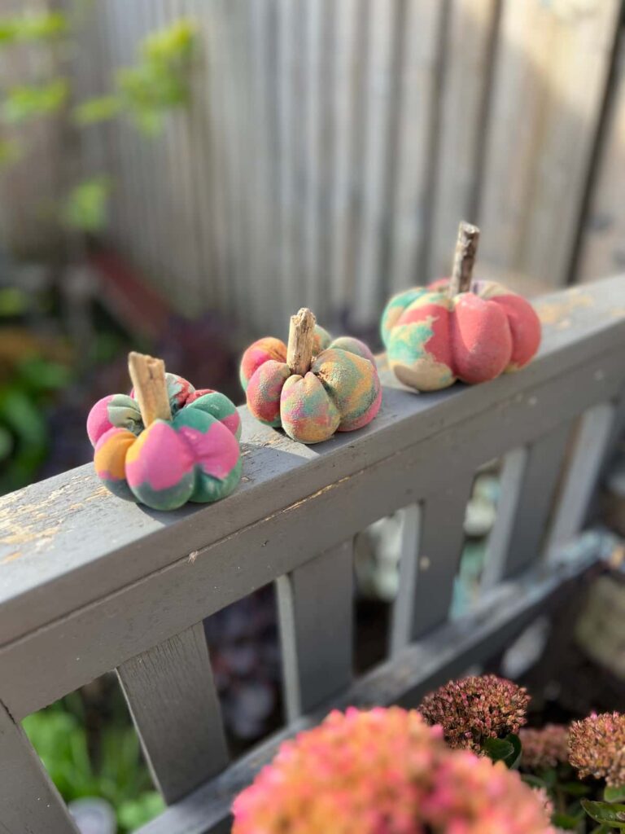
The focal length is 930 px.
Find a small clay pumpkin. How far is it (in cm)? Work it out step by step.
Pixel: (459, 327)
Edge pixels: (386, 347), (532, 309)
Span in the image = √((532 − 386)² + (347 − 309)²) = 151 px
Actual span ≈ 8.1 cm
Distance = focal length × actual span ÷ span in the image = 930 × 8.1 ÷ 151 = 49.9 cm
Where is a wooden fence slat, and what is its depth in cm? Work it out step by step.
Pixel: (316, 629)
Edge pixels: (303, 713), (326, 550)
Span in the image = √((326 − 303)² + (713 − 550)²) = 165 px
Actual span ≈ 9.9 cm
Distance = focal length × actual span ÷ span in the image = 930 × 9.9 ÷ 165 = 55.8 cm
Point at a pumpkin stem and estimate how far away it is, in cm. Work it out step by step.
Pixel: (464, 258)
Edge pixels: (456, 294), (470, 223)
Span in the image = √((470 − 456)² + (294 − 223)²) = 72 px
Actual span ≈ 3.9 cm
Distance = focal length × actual span ÷ span in the image = 930 × 3.9 ÷ 72 = 50.4 cm
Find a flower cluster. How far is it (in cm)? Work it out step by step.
Pixel: (476, 709)
Edge pixels: (422, 715), (528, 702)
Span in the image = √((528 − 422)² + (715 − 702)²) = 107 px
Actual span ≈ 5.1 cm
Distance = focal length × actual span ÷ span in the image = 930 × 5.1 ÷ 107 = 44.3 cm
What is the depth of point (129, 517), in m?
0.431
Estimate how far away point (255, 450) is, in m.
0.467
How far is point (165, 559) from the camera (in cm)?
43.6
